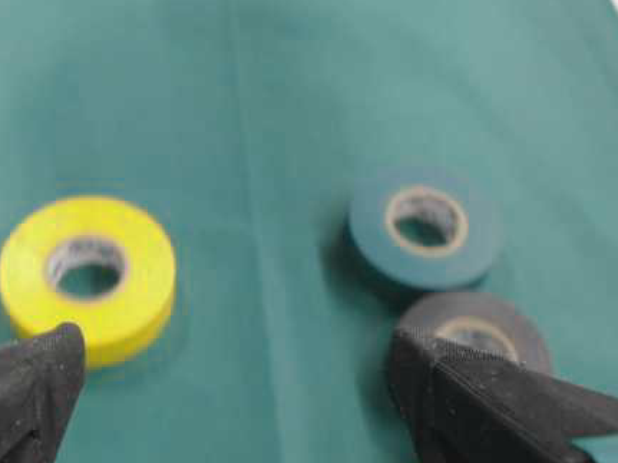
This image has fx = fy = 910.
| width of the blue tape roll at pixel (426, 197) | 68 millimeters. |
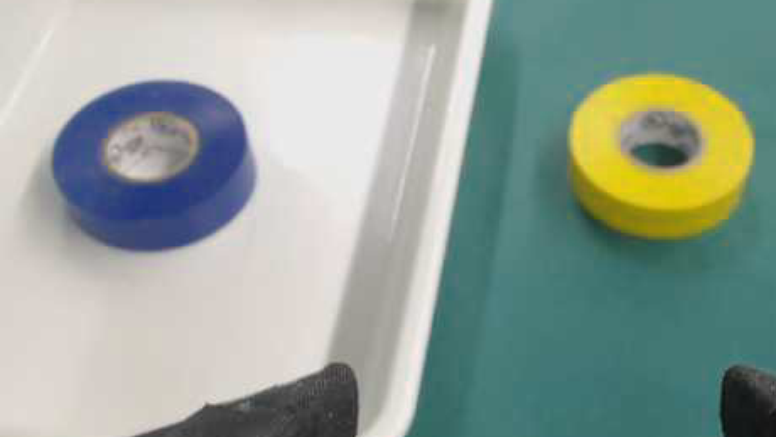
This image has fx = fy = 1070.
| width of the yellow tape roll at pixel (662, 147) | 74 millimeters. |
